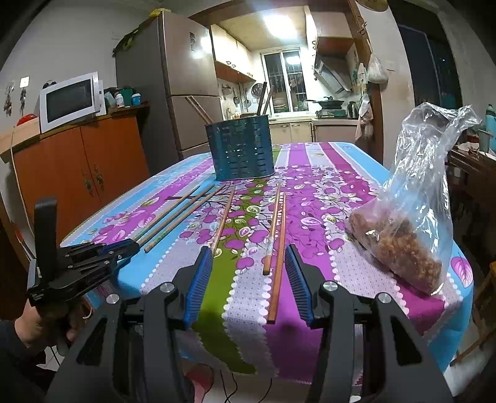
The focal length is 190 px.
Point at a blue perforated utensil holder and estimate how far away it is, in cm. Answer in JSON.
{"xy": [240, 143], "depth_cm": 39.7}
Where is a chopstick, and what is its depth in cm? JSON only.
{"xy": [193, 207], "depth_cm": 32.7}
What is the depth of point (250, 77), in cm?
275.5
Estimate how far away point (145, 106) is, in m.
0.947
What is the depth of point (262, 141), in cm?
39.2
